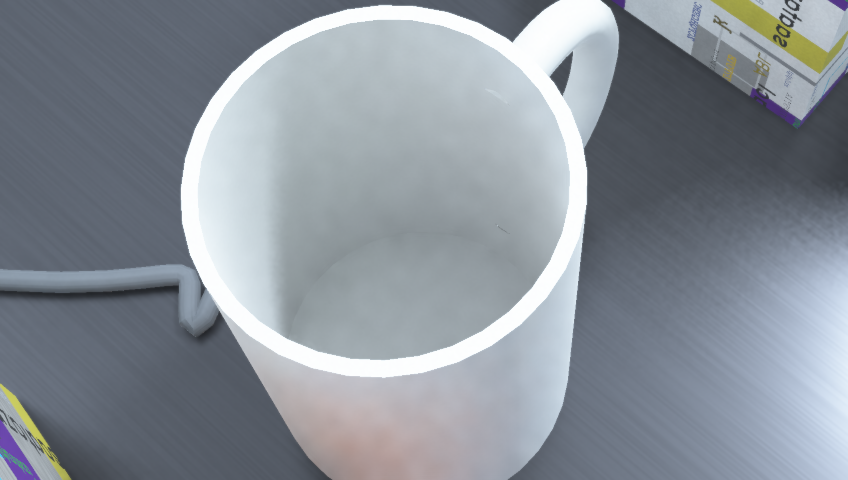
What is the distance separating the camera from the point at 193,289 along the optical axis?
0.361 m

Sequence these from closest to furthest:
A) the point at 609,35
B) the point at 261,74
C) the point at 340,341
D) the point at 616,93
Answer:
the point at 261,74, the point at 609,35, the point at 340,341, the point at 616,93

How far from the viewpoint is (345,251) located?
36.1cm

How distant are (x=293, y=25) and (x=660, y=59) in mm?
101

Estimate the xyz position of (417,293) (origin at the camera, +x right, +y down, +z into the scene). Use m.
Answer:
(-0.002, 0.013, 0.358)

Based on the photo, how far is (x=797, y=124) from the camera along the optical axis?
0.370 metres

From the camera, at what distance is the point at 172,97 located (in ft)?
1.274

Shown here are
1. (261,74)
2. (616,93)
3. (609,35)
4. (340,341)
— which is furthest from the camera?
(616,93)

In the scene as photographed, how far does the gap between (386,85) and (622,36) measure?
115mm

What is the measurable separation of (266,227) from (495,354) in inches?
3.21

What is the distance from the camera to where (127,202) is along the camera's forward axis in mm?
377

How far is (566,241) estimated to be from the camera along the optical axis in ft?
0.816

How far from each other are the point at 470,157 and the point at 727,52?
0.091 m

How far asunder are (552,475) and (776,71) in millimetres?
115

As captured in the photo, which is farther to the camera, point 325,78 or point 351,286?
point 351,286

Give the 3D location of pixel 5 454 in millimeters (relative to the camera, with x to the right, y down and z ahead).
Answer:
(-83, 42, 281)

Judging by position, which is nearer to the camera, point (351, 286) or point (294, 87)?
point (294, 87)

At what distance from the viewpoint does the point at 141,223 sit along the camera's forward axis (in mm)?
375

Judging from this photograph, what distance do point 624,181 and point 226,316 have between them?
0.495 ft

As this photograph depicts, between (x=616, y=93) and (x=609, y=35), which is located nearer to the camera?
(x=609, y=35)

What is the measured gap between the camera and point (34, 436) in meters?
0.340

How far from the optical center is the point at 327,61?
27.8 cm

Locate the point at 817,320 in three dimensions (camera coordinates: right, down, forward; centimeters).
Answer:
(9.7, 2.0, 35.3)
